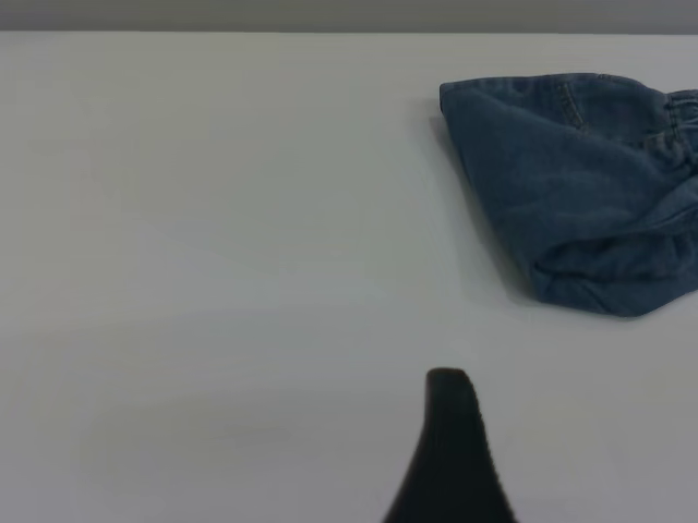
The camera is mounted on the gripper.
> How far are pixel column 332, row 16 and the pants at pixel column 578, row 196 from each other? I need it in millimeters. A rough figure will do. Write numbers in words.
three hundred sixty-eight millimetres
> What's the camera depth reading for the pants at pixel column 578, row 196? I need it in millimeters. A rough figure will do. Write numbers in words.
five hundred thirty-three millimetres
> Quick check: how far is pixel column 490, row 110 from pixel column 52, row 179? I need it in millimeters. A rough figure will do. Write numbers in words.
three hundred seventy-five millimetres
